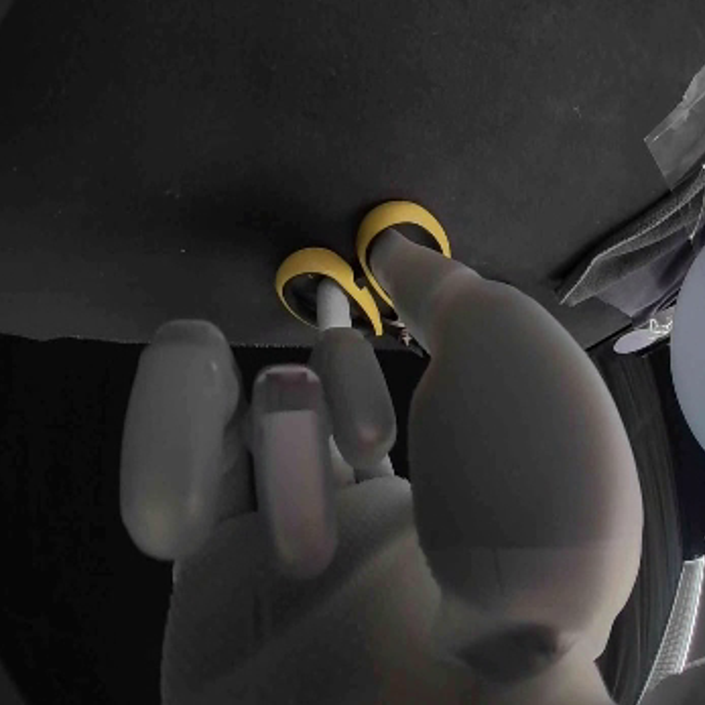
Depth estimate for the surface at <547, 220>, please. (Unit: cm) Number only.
11.4
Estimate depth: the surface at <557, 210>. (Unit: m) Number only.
0.107
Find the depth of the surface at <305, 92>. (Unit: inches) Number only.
2.7
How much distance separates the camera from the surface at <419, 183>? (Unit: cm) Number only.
9.9
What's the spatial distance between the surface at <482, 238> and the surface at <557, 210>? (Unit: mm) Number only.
44
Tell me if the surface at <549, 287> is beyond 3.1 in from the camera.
Yes
